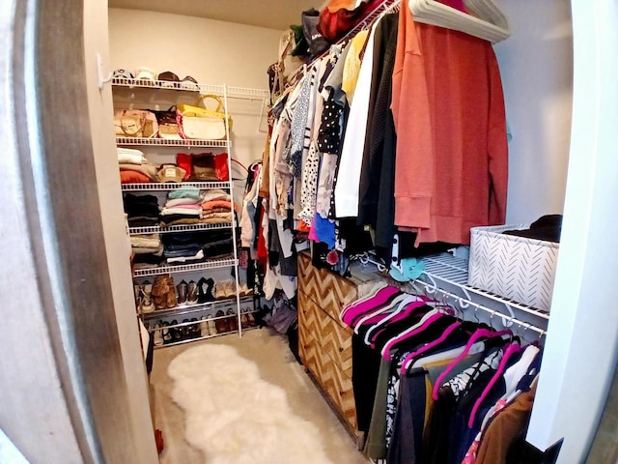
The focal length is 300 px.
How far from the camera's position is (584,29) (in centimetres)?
41

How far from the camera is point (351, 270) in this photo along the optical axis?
161 centimetres

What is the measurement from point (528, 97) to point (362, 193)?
0.72 metres

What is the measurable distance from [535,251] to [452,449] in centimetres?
60

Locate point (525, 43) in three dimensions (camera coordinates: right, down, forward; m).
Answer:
(0.76, -0.66, 1.07)

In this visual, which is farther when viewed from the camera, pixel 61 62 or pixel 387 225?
pixel 387 225

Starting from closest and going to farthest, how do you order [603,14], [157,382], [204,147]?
[603,14], [157,382], [204,147]

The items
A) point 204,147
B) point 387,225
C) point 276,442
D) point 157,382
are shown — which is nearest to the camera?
point 387,225

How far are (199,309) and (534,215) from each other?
8.26ft

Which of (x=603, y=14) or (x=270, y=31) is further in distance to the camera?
(x=270, y=31)

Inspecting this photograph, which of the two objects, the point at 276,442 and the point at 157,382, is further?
the point at 157,382

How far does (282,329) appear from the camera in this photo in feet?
8.40

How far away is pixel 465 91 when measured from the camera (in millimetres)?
1020

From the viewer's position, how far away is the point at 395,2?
1050 millimetres

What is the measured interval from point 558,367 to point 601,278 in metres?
0.15

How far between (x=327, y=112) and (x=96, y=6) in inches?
28.4

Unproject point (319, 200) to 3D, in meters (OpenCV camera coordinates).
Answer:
(0.04, -0.12, 1.19)

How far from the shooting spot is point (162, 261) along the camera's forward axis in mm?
2363

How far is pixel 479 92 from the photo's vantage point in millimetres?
1041

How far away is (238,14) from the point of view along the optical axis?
2328 millimetres

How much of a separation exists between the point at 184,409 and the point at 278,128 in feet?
5.54

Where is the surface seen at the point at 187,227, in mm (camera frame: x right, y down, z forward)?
(-930, -33, 2336)

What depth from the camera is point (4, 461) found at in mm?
296
